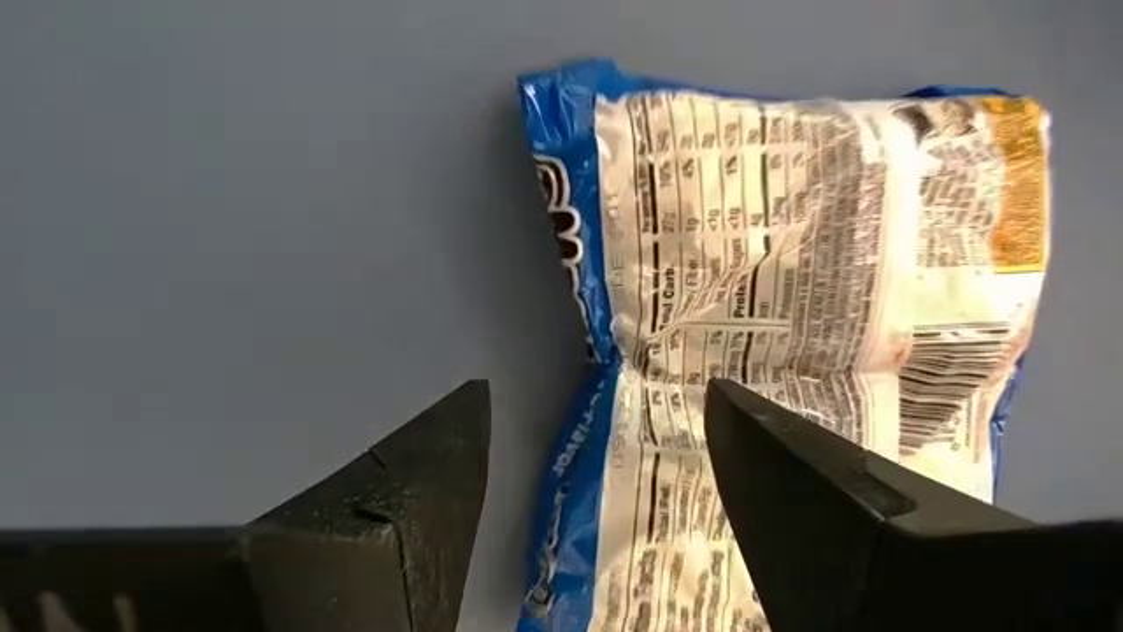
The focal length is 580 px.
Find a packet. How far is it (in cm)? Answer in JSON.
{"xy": [804, 237], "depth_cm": 11.3}
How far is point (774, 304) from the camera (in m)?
0.114
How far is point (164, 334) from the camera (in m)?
0.121
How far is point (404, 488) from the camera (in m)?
0.066
